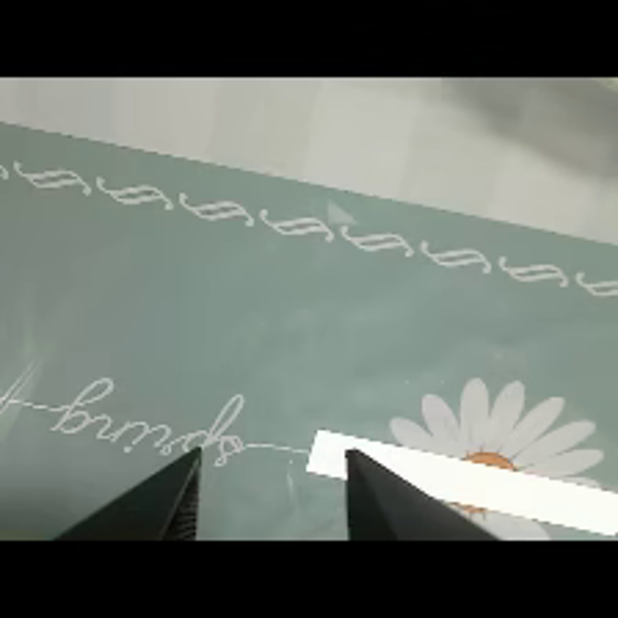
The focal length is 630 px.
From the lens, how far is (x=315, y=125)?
10.33 inches

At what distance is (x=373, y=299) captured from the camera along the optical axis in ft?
0.968

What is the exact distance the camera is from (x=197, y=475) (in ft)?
0.584

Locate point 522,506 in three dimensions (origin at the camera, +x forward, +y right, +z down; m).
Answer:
(0.341, 0.137, 0.088)

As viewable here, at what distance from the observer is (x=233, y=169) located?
0.271 meters

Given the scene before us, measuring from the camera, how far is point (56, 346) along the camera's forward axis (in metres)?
0.309

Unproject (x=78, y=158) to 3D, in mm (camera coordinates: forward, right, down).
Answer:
(271, -81, -79)

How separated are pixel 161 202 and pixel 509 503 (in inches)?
9.40

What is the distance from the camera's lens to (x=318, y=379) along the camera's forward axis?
1.036 feet

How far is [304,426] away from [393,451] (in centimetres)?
4.8

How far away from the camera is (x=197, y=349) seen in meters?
0.311

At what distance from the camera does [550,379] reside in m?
0.309

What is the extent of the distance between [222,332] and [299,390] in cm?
5.0

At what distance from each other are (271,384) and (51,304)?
11.3 centimetres

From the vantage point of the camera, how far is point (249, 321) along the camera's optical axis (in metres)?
0.303

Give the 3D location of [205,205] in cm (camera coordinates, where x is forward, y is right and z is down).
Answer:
(27.8, -2.8, -6.1)

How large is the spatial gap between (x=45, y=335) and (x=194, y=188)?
10.3cm

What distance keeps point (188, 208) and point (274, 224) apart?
0.126 feet
